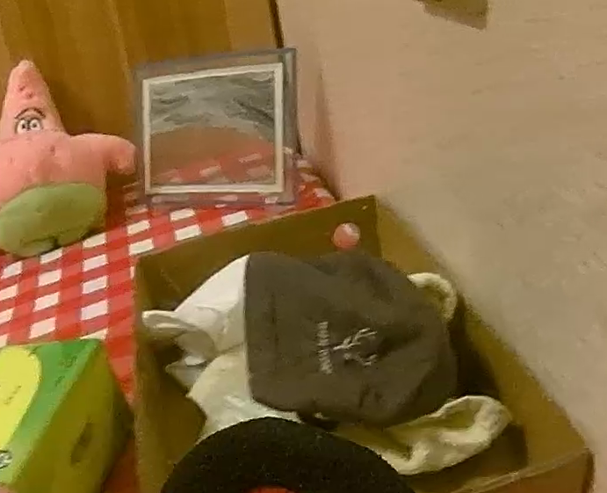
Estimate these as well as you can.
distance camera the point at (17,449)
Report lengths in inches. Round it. 13 inches
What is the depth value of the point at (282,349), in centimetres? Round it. 35 centimetres
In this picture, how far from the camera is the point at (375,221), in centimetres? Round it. 57 centimetres
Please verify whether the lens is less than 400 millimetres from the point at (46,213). no
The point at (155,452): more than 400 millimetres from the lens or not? no
